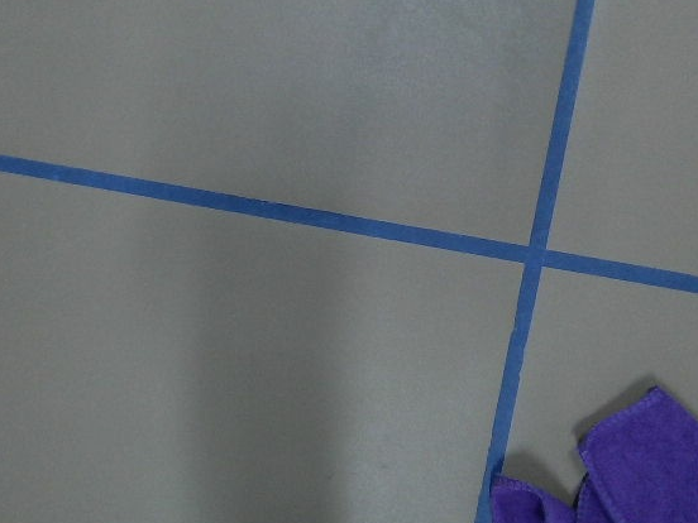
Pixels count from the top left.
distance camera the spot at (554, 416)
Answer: Around 34.2 cm
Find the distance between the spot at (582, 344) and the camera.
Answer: Around 34.0 cm
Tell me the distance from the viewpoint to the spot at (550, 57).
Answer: Around 33.5 cm
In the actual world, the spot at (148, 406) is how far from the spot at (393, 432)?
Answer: Around 14.8 cm
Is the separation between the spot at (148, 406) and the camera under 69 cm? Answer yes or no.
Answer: Yes
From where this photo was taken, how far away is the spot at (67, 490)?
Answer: Around 35.4 cm
